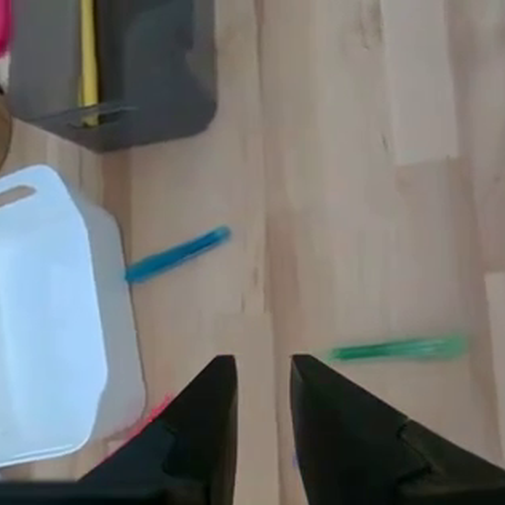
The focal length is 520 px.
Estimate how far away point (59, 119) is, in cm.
37.3
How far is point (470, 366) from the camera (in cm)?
32.2
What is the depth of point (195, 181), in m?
0.405
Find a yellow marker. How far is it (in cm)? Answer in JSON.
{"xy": [90, 58], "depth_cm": 44.2}
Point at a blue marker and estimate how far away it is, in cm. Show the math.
Location: (160, 262)
Opposite edges: (127, 277), (229, 230)
Size in the image = sqrt((229 - 127)**2 + (277 - 230)**2) = 112 px
Real size ~ 8.9 cm
Distance from the camera = focal length * real size / size in the image = 520 * 8.9 / 112 = 41.3 cm
